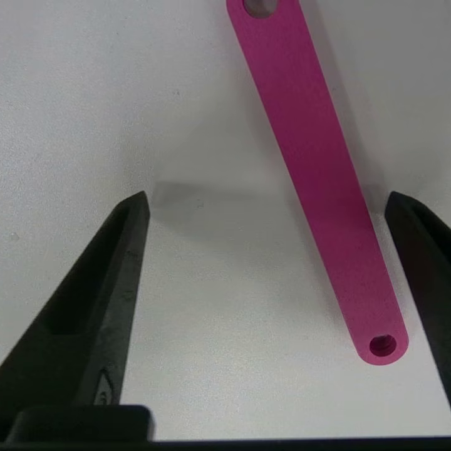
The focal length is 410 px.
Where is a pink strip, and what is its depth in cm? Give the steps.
Location: (275, 41)
Opposite edges: (294, 187), (352, 165)
Apparent span = sqrt((352 - 294)^2 + (187 - 165)^2) = 62 px
Actual span: about 1.7 cm
Depth = focal length * actual span / apparent span = 410 * 1.7 / 62 = 11.2 cm
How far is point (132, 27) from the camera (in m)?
0.11
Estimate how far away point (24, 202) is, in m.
0.13
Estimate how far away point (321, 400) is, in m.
0.15
